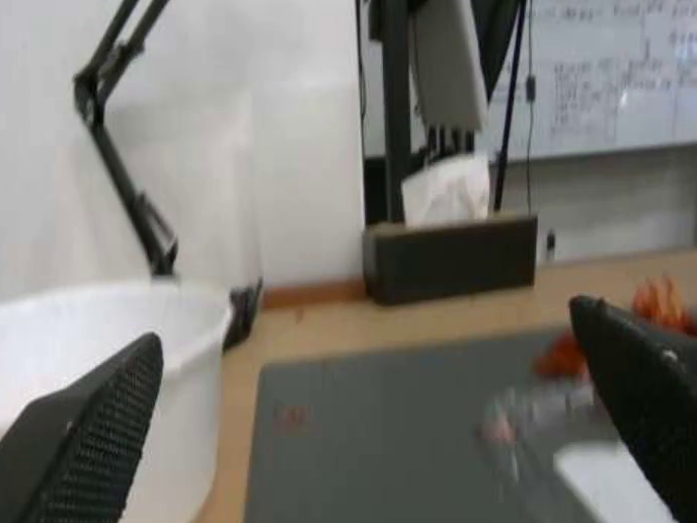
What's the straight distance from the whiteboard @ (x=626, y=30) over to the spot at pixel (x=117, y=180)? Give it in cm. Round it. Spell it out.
Two hundred seventy-three centimetres.

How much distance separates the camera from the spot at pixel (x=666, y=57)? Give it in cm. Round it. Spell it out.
Two hundred sixty-four centimetres.

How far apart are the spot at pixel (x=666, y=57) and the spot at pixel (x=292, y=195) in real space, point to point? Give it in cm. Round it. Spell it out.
Two hundred sixty-eight centimetres.

